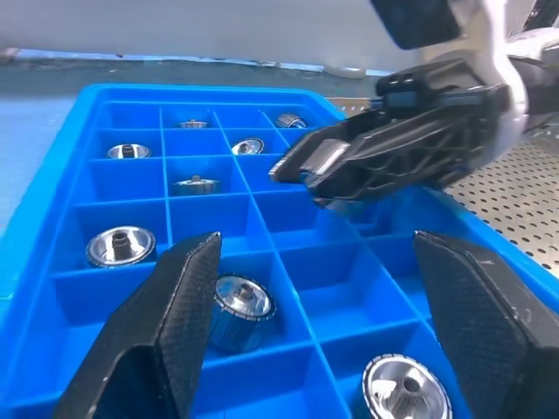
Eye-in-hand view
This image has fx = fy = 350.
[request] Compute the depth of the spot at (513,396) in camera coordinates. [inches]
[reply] About 2.4 inches
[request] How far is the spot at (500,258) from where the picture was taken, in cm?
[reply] About 7.8 centimetres
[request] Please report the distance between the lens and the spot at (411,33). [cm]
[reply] About 17.3 centimetres
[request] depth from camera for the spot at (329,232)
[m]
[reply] About 0.238 metres
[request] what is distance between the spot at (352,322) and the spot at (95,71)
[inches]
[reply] About 22.3 inches
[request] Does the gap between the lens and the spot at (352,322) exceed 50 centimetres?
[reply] No
